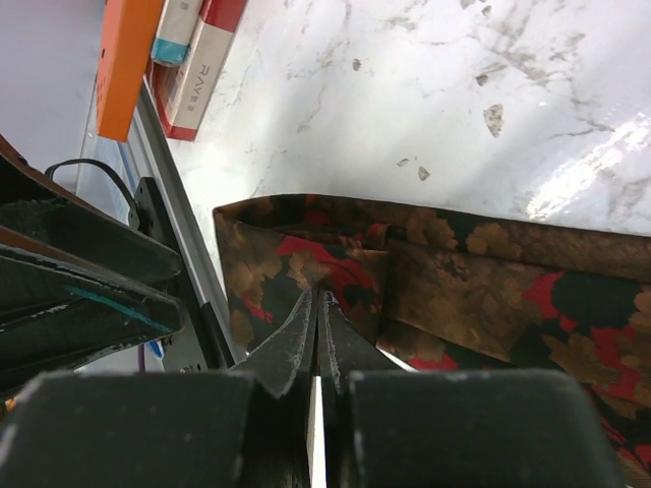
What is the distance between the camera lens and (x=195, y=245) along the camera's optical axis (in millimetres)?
330

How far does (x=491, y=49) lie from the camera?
13.8 centimetres

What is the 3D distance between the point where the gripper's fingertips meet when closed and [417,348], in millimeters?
47

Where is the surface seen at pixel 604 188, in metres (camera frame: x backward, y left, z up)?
(-0.117, -0.083, 0.017)

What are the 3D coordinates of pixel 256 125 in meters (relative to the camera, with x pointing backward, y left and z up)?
(-0.247, 0.042, 0.074)

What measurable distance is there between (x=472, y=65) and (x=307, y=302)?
0.340 ft

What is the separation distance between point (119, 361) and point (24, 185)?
358 mm

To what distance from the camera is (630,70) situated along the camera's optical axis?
11.0 cm

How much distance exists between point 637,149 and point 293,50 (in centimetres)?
16.9

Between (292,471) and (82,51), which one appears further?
(82,51)

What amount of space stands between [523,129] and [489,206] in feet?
0.092

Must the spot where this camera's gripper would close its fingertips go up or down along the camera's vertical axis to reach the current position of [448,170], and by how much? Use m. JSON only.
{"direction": "up", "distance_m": 0.050}

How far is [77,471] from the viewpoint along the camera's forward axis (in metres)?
0.030

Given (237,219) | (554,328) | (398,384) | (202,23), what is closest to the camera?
(398,384)

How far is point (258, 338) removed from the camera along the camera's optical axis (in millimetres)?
173

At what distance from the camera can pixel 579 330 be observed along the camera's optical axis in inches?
4.49

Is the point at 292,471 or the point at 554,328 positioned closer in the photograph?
the point at 292,471

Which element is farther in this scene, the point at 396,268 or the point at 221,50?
the point at 221,50

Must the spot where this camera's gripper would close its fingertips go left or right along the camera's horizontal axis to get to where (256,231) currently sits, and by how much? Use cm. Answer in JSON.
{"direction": "left", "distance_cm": 2.5}

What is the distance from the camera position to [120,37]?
247 mm

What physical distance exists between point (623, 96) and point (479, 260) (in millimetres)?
62

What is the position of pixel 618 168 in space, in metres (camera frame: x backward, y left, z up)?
(-0.114, -0.085, 0.022)

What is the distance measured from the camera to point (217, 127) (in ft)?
0.934

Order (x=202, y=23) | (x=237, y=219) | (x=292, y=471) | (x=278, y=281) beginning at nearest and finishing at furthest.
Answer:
1. (x=292, y=471)
2. (x=278, y=281)
3. (x=237, y=219)
4. (x=202, y=23)

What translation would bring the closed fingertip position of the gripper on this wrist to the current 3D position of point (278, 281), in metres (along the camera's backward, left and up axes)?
(-0.012, 0.016, 0.006)

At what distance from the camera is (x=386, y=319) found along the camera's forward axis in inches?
6.83

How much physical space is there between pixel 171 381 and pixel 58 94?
1.976 feet
